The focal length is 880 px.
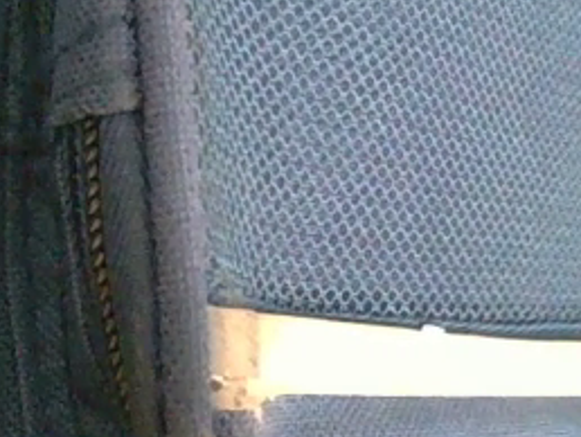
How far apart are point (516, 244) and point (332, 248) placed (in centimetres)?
4.1

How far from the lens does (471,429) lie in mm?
132

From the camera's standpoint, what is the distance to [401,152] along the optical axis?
116 millimetres

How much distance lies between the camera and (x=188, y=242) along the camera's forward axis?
79mm

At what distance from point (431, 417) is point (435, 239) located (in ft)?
0.081

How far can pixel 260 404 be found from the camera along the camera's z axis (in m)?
0.095

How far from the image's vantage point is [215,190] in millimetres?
96

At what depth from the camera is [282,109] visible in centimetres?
10.1

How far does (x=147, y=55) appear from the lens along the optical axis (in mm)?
79

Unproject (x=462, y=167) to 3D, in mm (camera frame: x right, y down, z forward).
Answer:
(24, -7, 126)

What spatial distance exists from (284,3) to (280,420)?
48mm

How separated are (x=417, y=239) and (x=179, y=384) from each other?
5.0 cm

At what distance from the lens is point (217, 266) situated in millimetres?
95

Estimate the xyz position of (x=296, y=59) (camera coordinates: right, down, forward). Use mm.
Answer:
(0, -18, 102)

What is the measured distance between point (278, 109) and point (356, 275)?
2.4 centimetres

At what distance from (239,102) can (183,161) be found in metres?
0.019

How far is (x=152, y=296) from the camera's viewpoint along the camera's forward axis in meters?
0.079

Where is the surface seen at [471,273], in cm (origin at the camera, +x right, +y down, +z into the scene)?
(2.5, 0.8, 12.8)
